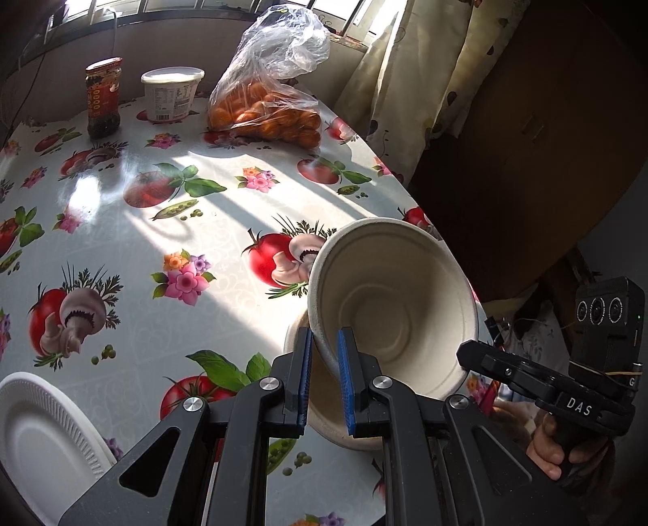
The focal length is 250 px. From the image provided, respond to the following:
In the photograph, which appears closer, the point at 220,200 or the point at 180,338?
the point at 180,338

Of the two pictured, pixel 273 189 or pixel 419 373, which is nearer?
pixel 419 373

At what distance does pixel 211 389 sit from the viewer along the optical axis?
158 mm

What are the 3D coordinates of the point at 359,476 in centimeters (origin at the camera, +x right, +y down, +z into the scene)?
(3.0, 17.0, 15.3)

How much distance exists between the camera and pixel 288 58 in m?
0.238

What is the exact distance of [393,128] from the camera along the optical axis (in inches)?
20.23

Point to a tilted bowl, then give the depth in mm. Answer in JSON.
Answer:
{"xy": [397, 307], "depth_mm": 192}

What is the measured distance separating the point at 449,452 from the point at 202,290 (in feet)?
0.680

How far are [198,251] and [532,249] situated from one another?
3.321 ft

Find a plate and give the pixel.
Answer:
(44, 436)

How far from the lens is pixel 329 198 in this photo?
13.21 inches

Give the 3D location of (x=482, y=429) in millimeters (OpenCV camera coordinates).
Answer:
(47, 47, 51)

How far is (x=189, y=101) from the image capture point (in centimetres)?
31.8

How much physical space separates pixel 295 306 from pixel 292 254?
2.31 inches

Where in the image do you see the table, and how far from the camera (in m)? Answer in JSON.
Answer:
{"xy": [227, 283], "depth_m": 0.212}

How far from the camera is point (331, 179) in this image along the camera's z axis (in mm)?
367

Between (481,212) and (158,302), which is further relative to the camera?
(481,212)

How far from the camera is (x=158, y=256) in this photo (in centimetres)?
19.6

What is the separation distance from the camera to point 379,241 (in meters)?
0.176

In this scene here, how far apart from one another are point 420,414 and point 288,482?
0.147 metres
